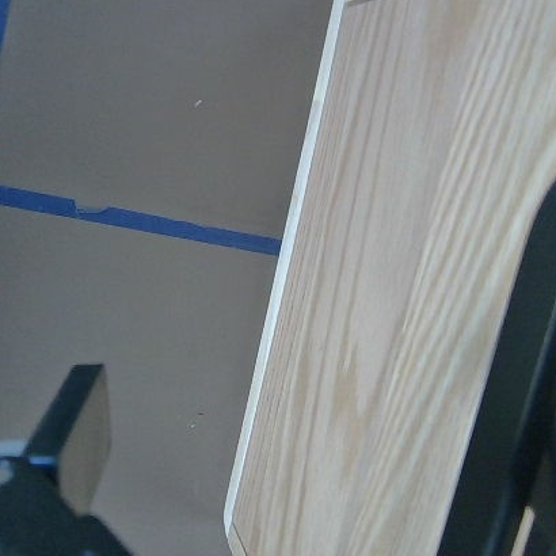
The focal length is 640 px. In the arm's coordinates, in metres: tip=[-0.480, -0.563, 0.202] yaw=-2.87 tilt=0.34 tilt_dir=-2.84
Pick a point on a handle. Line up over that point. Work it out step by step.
Handle: at (545, 351)
Where the gripper would land: (157, 232)
Error right in the picture ≈ 0.024 m
Error up in the picture ≈ 0.026 m, after correcting for the viewing angle (in raw pixels, the point is below the landing spot)
Picture right, in the arm's axes = (cos(yaw), sin(yaw)) = (cos(-2.87), sin(-2.87)) = (-0.963, -0.268)
Picture up, in the arm's axes = (-sin(yaw), cos(yaw)) = (0.268, -0.963)
Move = error right × picture right + error up × picture up = 0.024 × (-0.963, -0.268) + 0.026 × (0.268, -0.963) = (-0.016, -0.031) m
Target = tip + move = (-0.480, -0.563) + (-0.016, -0.031) = (-0.496, -0.594) m
Distance to move = √((-0.016)² + (-0.031)²) = 0.035 m
Lined up before moving (within 0.02 m)? 0.035 ≥ 0.02, so no
